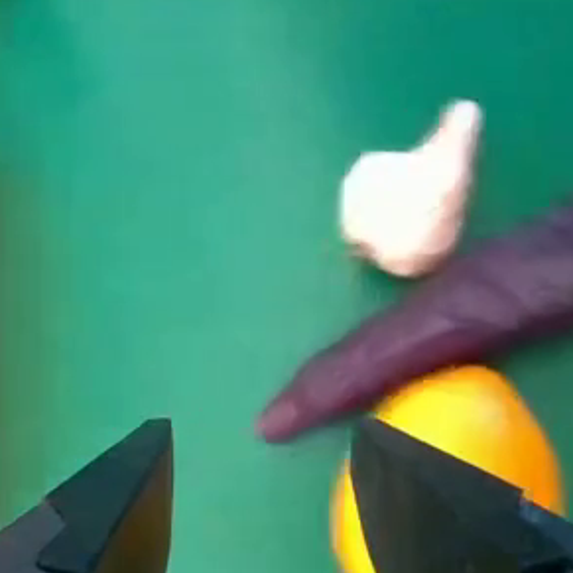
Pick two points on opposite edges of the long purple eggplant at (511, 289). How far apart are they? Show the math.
True span ≈ 3.2 cm
Endpoints: (493, 238), (531, 342)
Apparent span = √((531 − 493)² + (342 − 238)²) = 111 px
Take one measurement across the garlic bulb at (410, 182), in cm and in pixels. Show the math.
True span ≈ 3.7 cm
Endpoints: (352, 168), (466, 196)
Apparent span = √((466 − 352)² + (196 − 168)²) = 117 px
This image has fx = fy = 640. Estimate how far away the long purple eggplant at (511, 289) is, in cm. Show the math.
Depth = focal length × true span / apparent span = 640 × 3.2 / 111 = 18.5 cm
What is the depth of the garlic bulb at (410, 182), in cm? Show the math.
Depth = focal length × true span / apparent span = 640 × 3.7 / 117 = 20.2 cm
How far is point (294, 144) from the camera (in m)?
0.245
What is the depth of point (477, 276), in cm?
18.7
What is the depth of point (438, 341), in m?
0.190
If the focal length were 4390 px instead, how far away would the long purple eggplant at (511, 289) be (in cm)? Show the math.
Depth = focal length × true span / apparent span = 4390 × 3.2 / 111 = 126.6 cm
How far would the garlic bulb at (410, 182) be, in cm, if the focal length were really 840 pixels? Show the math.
Depth = focal length × true span / apparent span = 840 × 3.7 / 117 = 26.6 cm
